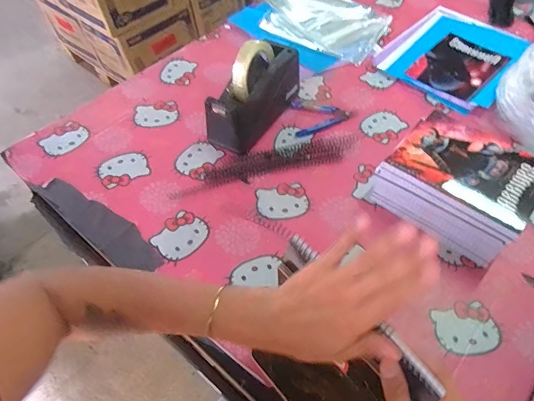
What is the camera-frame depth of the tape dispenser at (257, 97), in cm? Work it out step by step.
Opposite edges: (285, 46), (218, 147)
True size across the line of sight ≈ 20.5 cm
Apparent size = √((285 - 218)² + (147 - 46)²) = 121 px
Focal length ≈ 380 px
Depth = focal length × true size / apparent size = 380 × 20.5 / 121 = 64.4 cm
